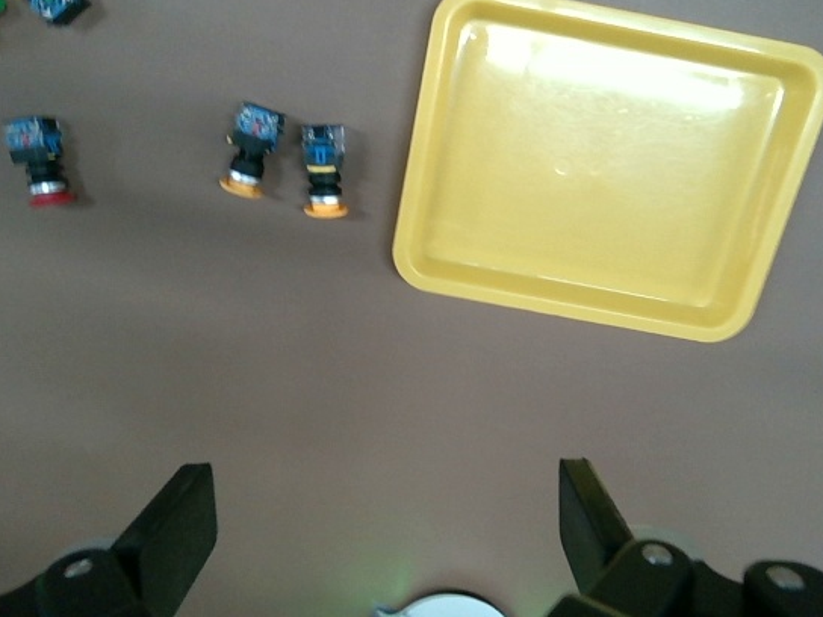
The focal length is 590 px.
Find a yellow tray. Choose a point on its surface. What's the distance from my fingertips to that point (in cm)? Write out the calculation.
Where the fingertips would meet: at (387, 469), depth ≈ 16.4 cm
Yellow tray: at (608, 159), depth ≈ 52.2 cm
Forward = object depth − fingertip depth = 52.2 − 16.4 = 35.8 cm
Right of the fingertips ≈ 17.5 cm
Down from the fingertips ≈ -14.6 cm
Straight-line distance = √(forward² + right² + down²) = √(35.8² + 17.5² + (-14.6)²) = 42.4 cm
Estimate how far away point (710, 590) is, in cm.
10.0
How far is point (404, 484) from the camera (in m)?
0.630
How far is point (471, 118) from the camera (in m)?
0.518
